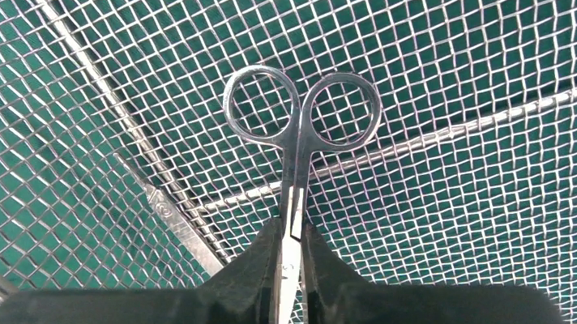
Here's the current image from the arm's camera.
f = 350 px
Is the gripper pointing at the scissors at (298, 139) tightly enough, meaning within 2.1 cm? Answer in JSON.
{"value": false}
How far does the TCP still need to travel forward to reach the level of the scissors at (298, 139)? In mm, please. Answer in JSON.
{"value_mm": 8}
